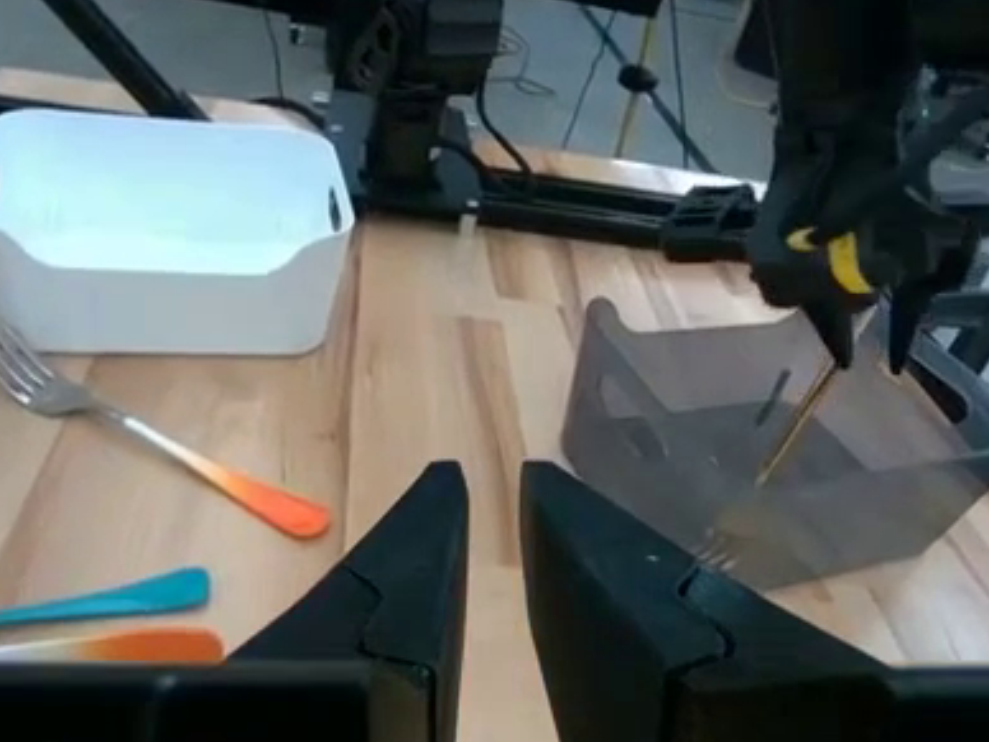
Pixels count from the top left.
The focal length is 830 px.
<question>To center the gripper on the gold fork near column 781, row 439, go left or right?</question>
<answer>Right</answer>
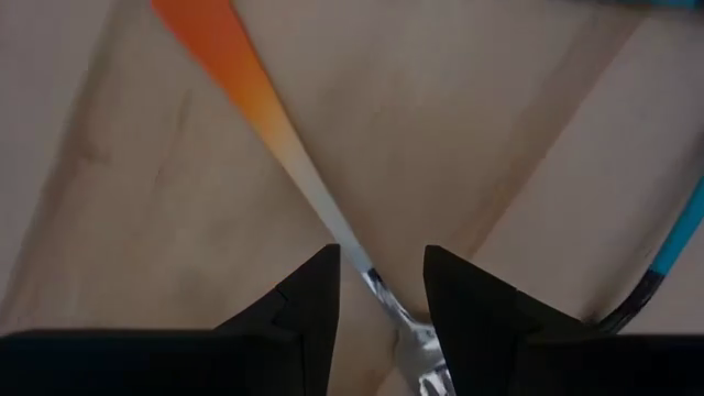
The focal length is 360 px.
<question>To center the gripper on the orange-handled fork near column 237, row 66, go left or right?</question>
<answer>Left</answer>
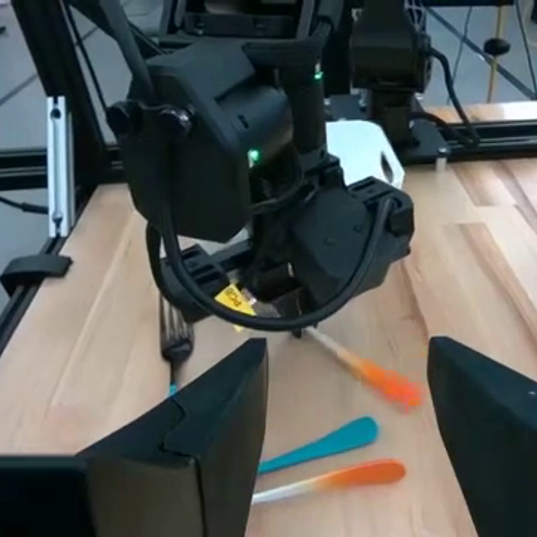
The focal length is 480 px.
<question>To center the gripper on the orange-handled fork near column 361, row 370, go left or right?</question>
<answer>Right</answer>
